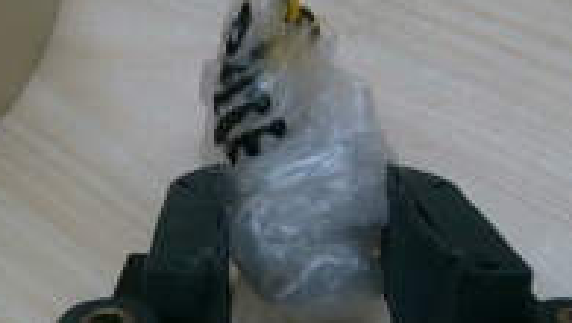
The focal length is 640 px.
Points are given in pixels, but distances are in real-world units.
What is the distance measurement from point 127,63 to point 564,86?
10.2 cm

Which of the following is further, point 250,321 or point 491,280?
point 250,321

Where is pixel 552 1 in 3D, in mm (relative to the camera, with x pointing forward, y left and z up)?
(160, -65, 39)

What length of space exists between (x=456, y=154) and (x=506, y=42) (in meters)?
0.034

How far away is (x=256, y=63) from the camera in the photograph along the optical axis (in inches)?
4.19

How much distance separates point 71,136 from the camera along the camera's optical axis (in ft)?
0.474

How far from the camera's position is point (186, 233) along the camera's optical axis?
8.0 cm

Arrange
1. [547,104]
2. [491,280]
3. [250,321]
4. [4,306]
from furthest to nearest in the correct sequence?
1. [547,104]
2. [4,306]
3. [250,321]
4. [491,280]

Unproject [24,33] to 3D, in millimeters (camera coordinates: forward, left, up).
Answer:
(147, 61, 30)

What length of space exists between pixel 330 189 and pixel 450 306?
29mm

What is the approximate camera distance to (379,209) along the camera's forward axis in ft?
0.320

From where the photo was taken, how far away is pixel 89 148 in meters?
0.143

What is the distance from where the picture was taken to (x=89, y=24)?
160mm

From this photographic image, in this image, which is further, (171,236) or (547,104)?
(547,104)

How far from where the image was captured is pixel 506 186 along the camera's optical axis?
137 millimetres

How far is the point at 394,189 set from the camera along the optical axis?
0.312 ft

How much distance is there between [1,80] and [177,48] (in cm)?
4.2
